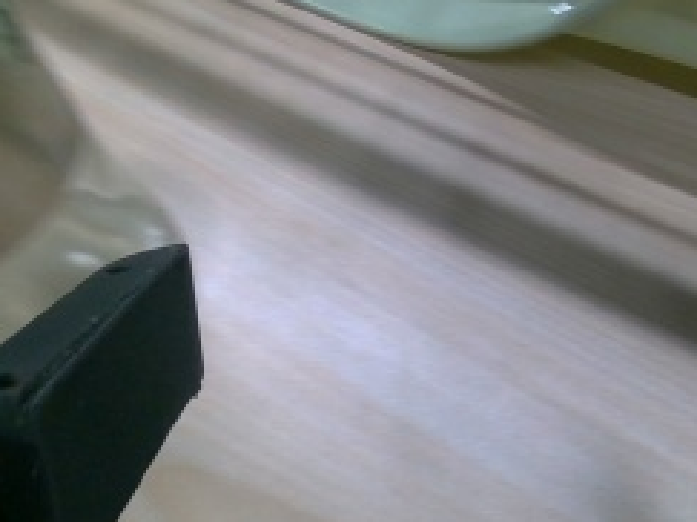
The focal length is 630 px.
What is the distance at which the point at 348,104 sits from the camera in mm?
185

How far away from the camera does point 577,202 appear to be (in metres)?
0.159

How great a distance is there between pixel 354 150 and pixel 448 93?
0.035m

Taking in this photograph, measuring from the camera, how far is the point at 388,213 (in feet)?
0.535

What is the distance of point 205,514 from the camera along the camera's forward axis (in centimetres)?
13.1

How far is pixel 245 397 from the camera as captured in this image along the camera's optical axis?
14.2 cm

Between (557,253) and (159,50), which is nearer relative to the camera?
(557,253)

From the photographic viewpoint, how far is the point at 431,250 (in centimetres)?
15.6

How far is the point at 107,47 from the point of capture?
0.212 meters

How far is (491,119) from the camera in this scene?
177mm

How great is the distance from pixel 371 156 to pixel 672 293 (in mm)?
86

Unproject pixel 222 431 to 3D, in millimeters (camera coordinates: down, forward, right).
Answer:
(36, 139, -26)

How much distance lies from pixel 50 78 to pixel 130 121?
3.7 cm

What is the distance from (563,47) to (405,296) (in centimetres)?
10.2

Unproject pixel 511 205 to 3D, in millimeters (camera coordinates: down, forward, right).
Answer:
(-15, 160, 43)

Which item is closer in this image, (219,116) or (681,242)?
(681,242)

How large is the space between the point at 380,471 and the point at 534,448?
1.28 inches

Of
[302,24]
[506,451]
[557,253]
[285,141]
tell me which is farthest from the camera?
[302,24]

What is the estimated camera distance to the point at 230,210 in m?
0.170

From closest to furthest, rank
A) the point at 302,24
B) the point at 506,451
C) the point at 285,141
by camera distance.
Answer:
the point at 506,451, the point at 285,141, the point at 302,24

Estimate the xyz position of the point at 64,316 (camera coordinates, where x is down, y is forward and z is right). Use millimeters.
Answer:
(6, 76, -32)

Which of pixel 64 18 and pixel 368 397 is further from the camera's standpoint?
pixel 64 18
